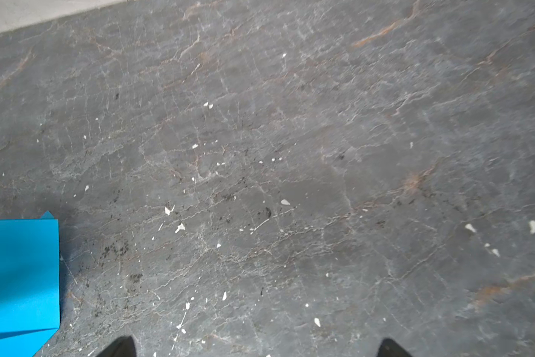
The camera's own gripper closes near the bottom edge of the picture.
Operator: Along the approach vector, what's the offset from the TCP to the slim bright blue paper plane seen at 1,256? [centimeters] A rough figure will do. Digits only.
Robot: 14
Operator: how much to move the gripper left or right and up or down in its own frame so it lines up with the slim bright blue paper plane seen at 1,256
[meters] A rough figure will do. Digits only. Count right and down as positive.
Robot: -0.24, 0.06
